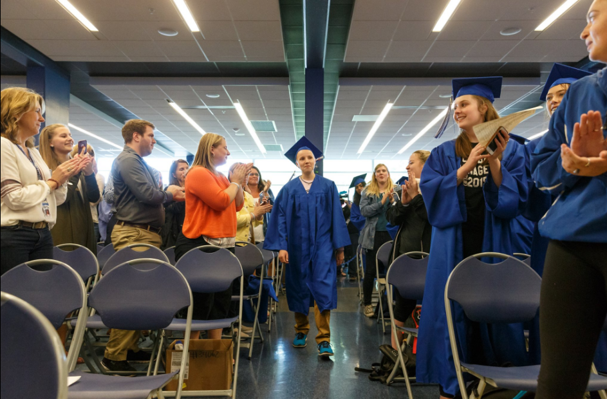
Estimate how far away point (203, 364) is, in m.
2.123
